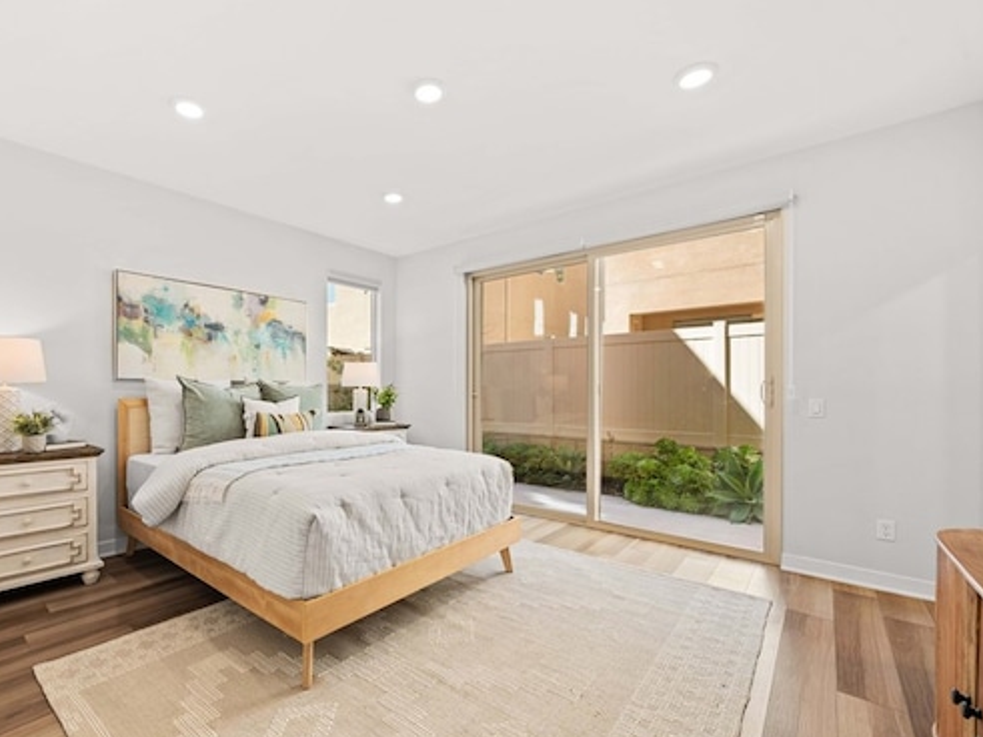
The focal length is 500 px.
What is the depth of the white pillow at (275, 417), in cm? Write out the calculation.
Endpoints: (243, 421), (305, 419)
Physical span ≈ 41.5 cm
Span in pixels = √((305 − 243)² + (421 − 419)²) = 62 px
Depth = focal length × physical span / span in pixels = 500 × 41.5 / 62 = 334.7 cm
